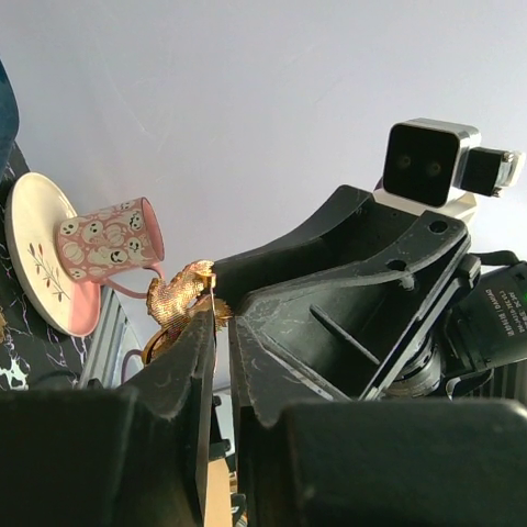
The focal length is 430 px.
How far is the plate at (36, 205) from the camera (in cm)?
50.4
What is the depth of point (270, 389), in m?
0.081
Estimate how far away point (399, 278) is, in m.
0.186
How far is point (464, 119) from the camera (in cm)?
64.0
